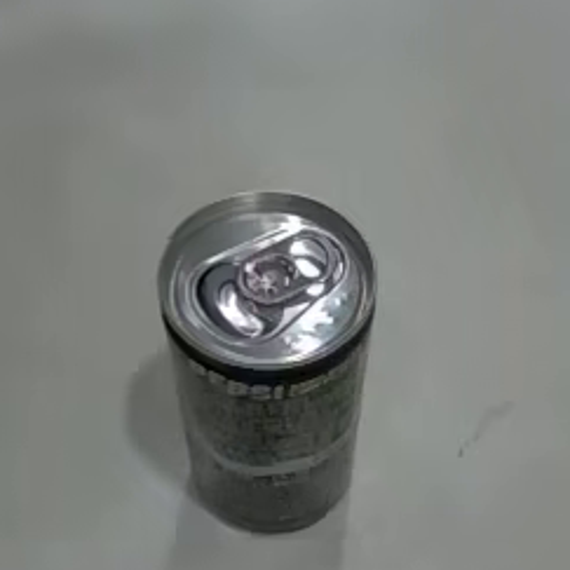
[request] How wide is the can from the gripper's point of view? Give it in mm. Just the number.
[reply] 47
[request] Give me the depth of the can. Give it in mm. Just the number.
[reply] 211
